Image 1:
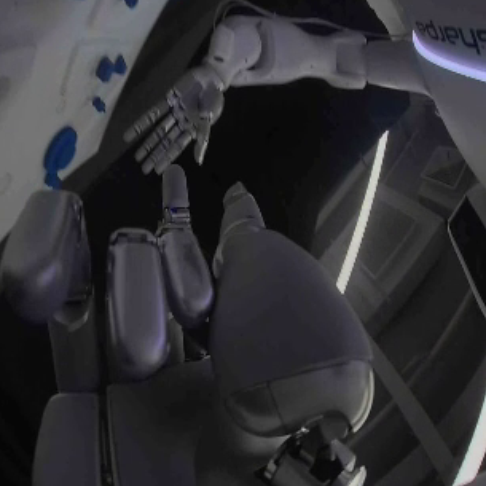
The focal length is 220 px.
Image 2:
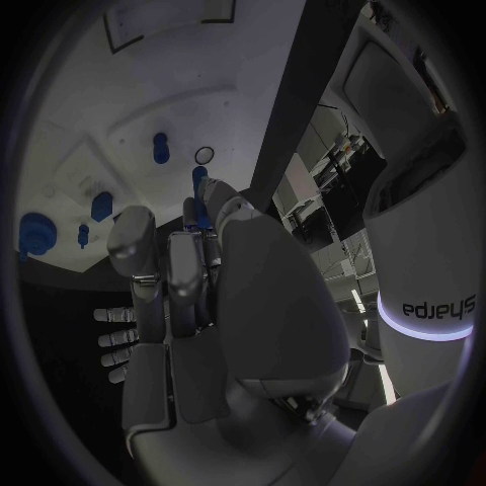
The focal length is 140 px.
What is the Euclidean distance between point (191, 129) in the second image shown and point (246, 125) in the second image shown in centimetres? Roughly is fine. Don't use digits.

six centimetres

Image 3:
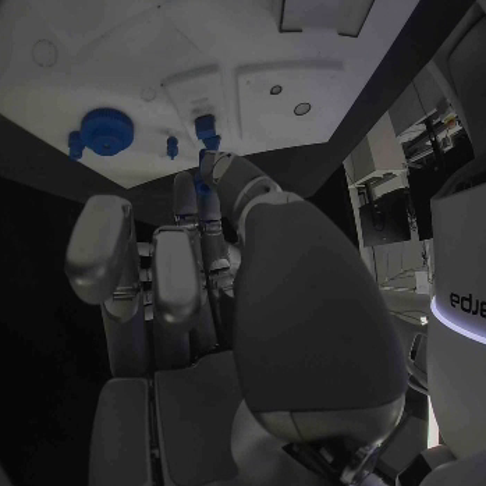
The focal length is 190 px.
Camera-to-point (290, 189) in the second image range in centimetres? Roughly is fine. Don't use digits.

one hundred twenty-six centimetres

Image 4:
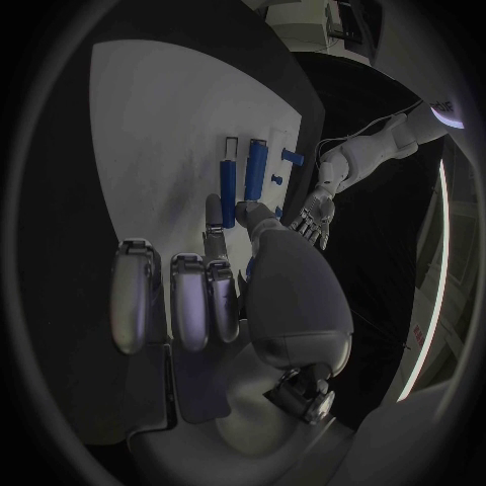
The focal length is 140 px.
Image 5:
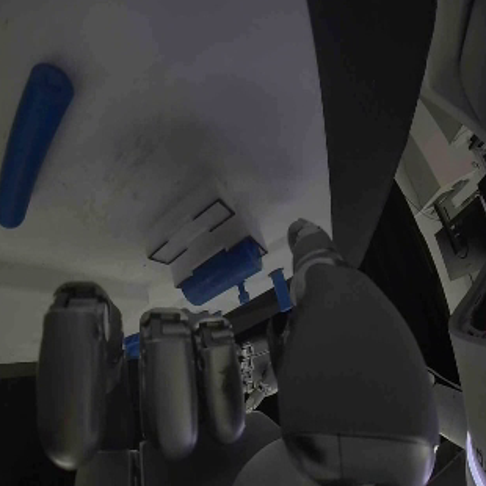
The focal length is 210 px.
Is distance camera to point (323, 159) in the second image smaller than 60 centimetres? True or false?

false

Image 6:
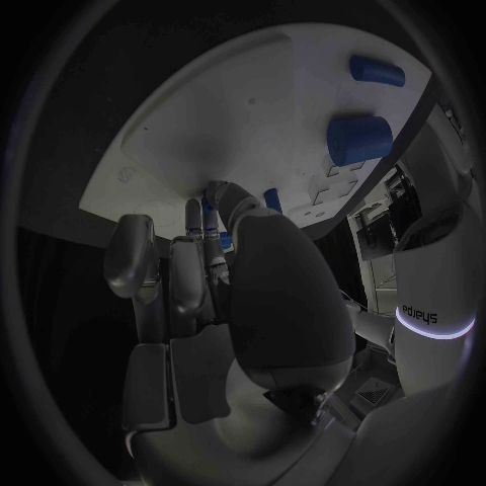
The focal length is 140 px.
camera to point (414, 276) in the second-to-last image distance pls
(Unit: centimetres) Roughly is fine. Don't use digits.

one hundred two centimetres

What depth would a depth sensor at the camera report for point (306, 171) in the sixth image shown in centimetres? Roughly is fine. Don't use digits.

fifteen centimetres

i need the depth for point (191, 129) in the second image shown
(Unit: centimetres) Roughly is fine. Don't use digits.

ten centimetres

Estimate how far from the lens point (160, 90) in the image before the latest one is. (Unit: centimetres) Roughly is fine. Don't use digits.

seven centimetres

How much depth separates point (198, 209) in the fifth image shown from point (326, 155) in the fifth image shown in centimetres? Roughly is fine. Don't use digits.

two centimetres

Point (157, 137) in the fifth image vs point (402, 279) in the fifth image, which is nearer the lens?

point (157, 137) in the fifth image

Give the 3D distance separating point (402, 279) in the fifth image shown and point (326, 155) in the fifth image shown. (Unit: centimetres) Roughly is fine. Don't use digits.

one hundred thirty-one centimetres

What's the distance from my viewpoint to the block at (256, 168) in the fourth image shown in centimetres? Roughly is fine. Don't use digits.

sixteen centimetres

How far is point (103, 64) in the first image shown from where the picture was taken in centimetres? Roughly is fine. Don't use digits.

nineteen centimetres

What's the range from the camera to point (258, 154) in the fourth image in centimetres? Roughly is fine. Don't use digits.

fifteen centimetres

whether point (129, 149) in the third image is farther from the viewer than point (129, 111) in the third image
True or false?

true

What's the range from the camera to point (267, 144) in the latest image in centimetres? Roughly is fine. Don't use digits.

nine centimetres

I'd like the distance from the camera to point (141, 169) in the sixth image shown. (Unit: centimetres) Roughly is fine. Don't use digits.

nine centimetres

